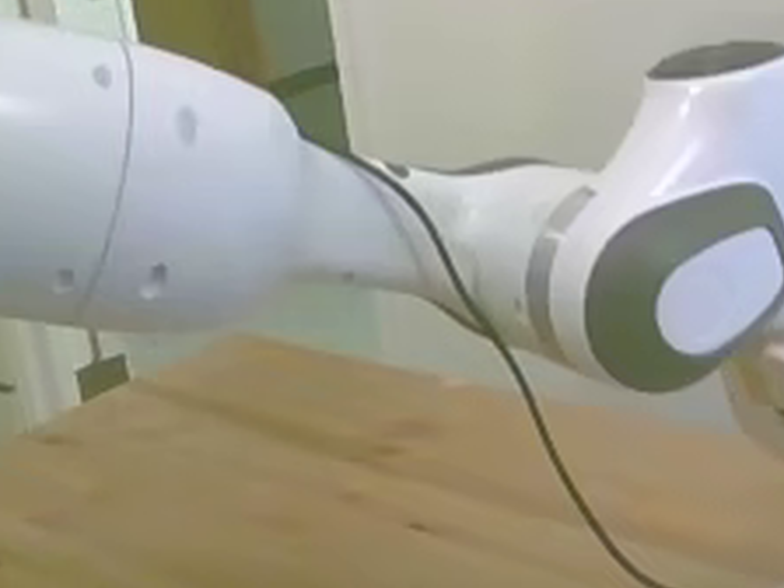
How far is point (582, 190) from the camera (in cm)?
63.1
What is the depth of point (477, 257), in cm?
66.9
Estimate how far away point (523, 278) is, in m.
0.63
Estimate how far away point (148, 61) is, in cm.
48.7
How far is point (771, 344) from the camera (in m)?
0.66
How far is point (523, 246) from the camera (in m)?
0.64
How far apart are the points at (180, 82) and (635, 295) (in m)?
0.21
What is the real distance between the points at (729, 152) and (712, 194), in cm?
2.5
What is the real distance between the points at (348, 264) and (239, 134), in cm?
16.5
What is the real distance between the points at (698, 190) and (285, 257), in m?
0.19
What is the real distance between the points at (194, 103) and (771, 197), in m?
0.27
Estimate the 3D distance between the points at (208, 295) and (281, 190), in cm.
4.6
